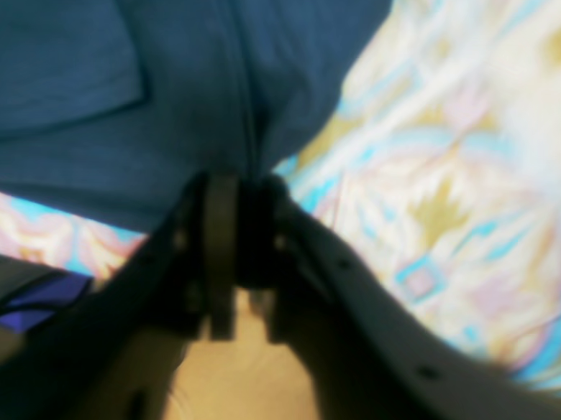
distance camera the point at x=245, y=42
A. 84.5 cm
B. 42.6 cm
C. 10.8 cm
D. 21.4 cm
C
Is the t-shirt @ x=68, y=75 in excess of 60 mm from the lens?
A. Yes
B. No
A
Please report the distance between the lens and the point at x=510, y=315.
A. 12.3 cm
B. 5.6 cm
A
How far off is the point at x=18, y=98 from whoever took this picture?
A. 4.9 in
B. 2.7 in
A
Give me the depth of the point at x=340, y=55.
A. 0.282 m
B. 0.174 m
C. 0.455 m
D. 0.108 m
D
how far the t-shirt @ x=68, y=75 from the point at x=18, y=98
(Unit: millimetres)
21 mm
